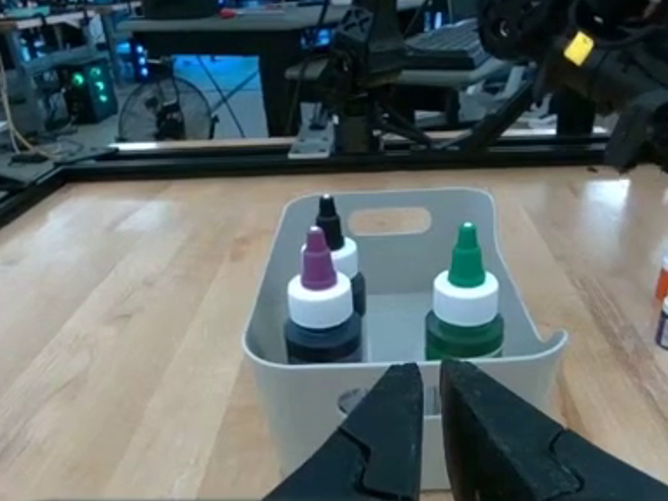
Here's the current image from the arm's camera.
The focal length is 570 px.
Question: Someone behind the camera has a finger on the green-tipped bottle seen at (463, 320). Should I tell them to slide it right or left to reach the purple-tipped bottle seen at (323, 320)?
Answer: left

Question: After a horizontal flip of the picture, would the purple-tipped bottle seen at (323, 320) sit further to the right or left than the green-tipped bottle seen at (463, 320)?
Answer: right

